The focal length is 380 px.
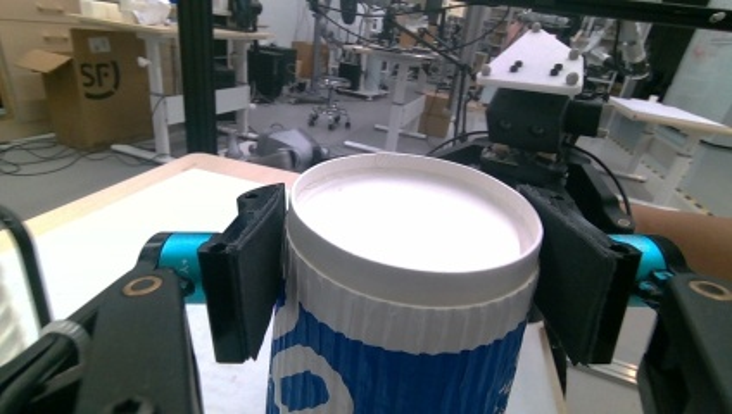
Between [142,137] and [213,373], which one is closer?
[213,373]

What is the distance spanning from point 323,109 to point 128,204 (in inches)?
125.62

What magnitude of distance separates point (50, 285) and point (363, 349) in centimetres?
37.3

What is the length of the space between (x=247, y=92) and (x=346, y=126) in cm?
103.4

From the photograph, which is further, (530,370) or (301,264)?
(530,370)

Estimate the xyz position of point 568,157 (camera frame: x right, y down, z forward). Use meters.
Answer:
(0.121, -0.029, 0.222)

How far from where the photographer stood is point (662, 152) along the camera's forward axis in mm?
3059

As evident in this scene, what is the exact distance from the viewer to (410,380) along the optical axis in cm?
7.4

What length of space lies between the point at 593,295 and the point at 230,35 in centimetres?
254.5

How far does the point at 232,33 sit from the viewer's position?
2.25 meters

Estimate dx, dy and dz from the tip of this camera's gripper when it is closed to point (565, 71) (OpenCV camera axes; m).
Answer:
(0.095, -0.079, 0.083)

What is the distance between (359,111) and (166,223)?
3.83 meters

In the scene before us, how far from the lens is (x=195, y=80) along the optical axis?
1.25m

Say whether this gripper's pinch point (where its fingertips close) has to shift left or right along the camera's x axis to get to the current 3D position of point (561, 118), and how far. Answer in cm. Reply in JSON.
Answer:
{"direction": "right", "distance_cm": 9.6}

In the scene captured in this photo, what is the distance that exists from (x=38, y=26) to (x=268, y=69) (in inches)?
80.03

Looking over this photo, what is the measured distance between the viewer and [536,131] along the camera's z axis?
21.0 centimetres

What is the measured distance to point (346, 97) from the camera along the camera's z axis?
187.33 inches

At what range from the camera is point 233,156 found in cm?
210.8

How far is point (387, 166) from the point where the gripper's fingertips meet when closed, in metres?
0.03

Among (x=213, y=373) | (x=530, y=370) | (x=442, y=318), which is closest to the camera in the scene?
(x=442, y=318)

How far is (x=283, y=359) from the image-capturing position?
0.289ft

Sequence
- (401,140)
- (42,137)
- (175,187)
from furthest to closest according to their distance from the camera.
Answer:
(401,140) > (42,137) > (175,187)

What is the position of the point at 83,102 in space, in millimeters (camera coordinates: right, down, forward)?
(-1566, -577, 2059)

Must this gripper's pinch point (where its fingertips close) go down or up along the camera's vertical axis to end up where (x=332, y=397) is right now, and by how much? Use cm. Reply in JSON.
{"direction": "down", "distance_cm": 3.3}

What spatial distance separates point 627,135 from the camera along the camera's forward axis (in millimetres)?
3409

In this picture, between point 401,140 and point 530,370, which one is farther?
point 401,140

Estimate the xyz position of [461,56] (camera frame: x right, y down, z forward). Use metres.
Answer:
(0.433, -0.683, 1.695)
